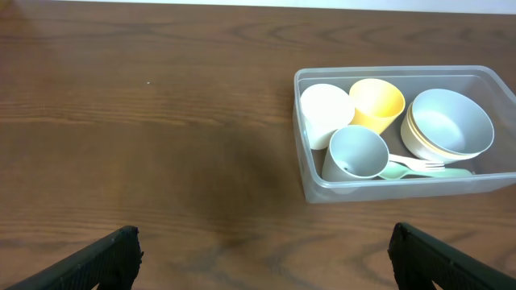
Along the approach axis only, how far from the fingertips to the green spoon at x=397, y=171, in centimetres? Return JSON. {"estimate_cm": 27.5}
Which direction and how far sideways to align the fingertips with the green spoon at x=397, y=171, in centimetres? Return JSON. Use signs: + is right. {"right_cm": 21.2}
